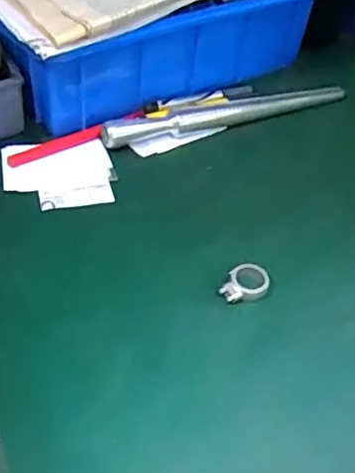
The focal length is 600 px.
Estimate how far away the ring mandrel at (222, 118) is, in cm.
51.9
